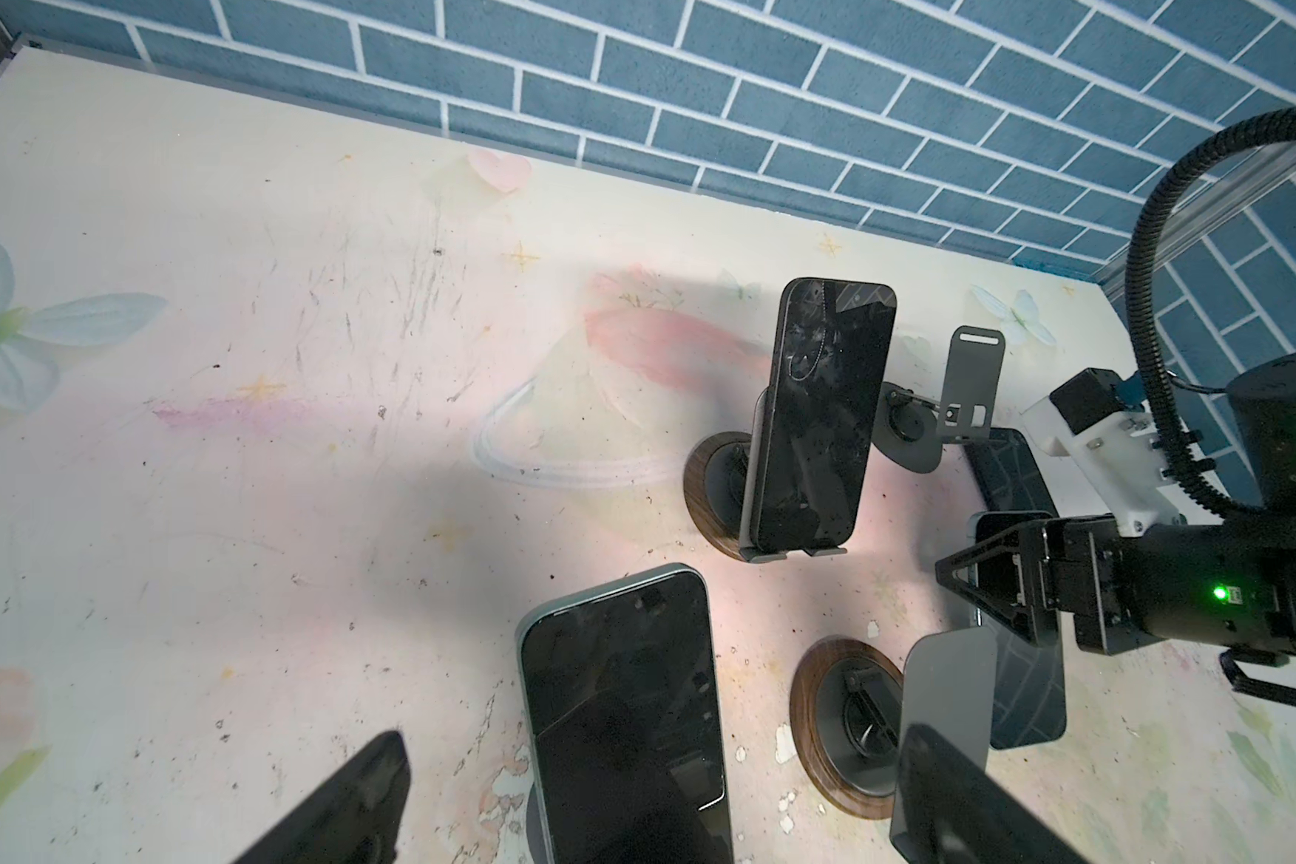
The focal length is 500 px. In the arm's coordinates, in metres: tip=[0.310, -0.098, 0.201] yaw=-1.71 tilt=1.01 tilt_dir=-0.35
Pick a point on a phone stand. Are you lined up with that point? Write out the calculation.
Phone stand: at (917, 425)
Where the gripper would land if lowered vertically: (564, 756)
Error right in the image ≈ 0.315 m
Error up in the image ≈ 0.239 m
Image right, in the arm's axes = (cos(yaw), sin(yaw)) = (cos(-1.71), sin(-1.71)) = (-0.139, -0.990)
Image up, in the arm's axes = (-sin(yaw), cos(yaw)) = (0.990, -0.139)
Move = error right × image right + error up × image up = 0.315 × (-0.139, -0.990) + 0.239 × (0.990, -0.139) = (0.193, -0.345) m
New position = tip + move = (0.310, -0.098) + (0.193, -0.345) = (0.503, -0.443) m
Distance to move = √(0.193² + (-0.345)²) = 0.395 m
Lined up (within 0.02 m)? 0.395 ≥ 0.02, so no
